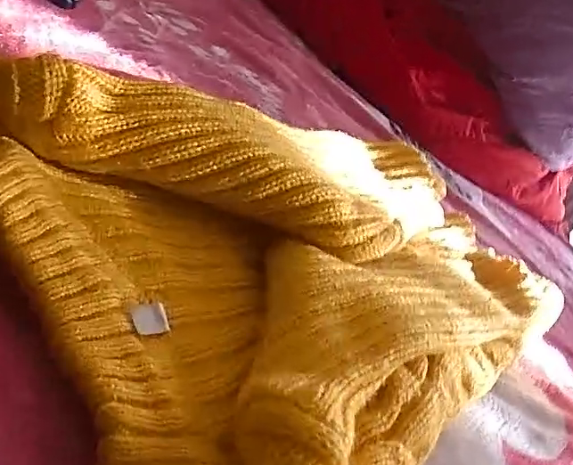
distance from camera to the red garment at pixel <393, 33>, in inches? ~31 in
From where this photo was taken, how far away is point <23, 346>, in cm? ~18 cm
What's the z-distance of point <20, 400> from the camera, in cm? ~16 cm
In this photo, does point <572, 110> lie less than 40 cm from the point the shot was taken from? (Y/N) N
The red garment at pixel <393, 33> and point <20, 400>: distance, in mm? ~718 mm
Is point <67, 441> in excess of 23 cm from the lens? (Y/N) N
